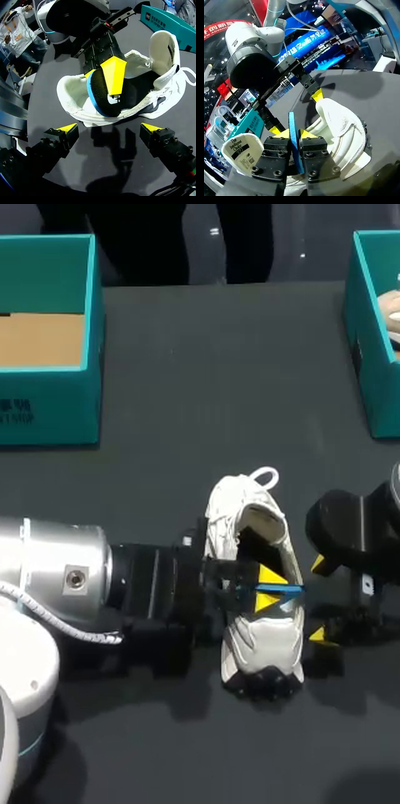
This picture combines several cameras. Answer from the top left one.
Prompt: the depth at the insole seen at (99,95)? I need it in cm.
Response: 8.6 centimeters

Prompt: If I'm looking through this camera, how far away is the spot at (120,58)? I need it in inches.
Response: 3.3 inches

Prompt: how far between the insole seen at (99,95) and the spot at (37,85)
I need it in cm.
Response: 31.1 centimeters

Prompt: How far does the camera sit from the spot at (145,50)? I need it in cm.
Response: 25.2 centimeters

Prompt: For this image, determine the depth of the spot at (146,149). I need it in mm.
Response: 149 millimeters

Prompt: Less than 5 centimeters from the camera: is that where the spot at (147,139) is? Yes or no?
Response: no

